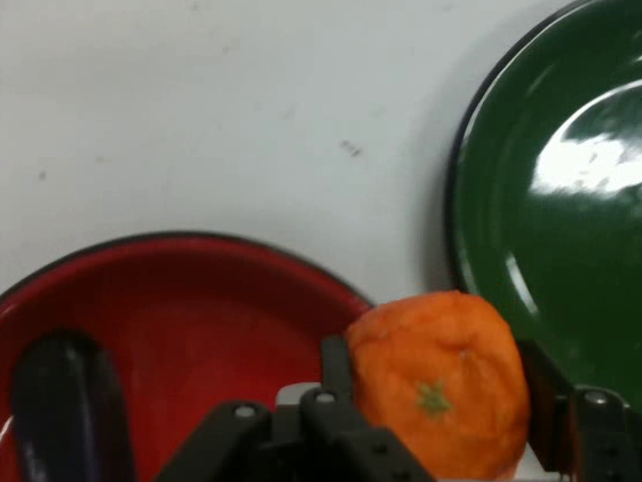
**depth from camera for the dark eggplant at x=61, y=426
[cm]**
27.4 cm

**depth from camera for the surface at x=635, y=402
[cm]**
29.2 cm

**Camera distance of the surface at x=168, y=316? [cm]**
31.4 cm

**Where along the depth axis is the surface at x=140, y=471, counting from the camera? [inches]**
12.0 in

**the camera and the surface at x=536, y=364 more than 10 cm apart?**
yes

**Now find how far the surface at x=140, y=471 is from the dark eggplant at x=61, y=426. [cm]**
4.9 cm

